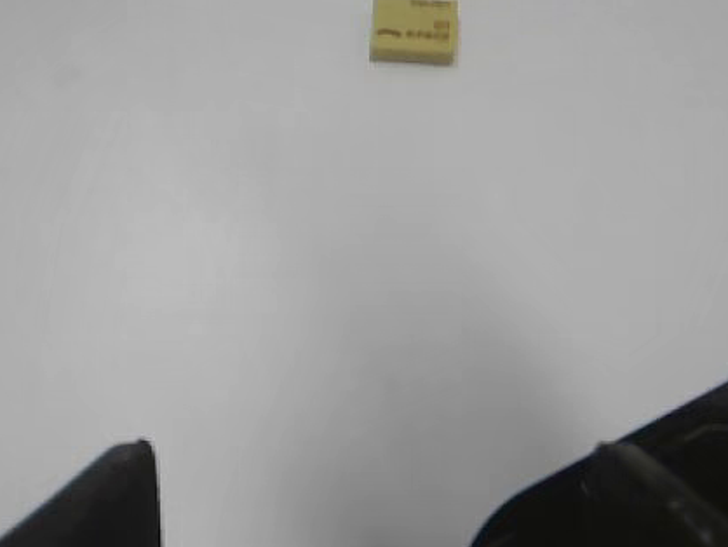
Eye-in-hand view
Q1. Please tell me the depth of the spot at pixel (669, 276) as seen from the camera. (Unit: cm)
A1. 31.5 centimeters

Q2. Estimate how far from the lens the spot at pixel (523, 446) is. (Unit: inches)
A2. 11.9 inches

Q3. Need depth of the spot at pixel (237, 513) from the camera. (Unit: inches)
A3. 11.6 inches

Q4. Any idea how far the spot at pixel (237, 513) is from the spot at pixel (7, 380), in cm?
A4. 9.4 centimeters

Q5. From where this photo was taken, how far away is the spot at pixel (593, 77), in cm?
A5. 32.9 centimeters

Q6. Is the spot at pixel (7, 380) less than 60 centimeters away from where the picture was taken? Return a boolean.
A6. True

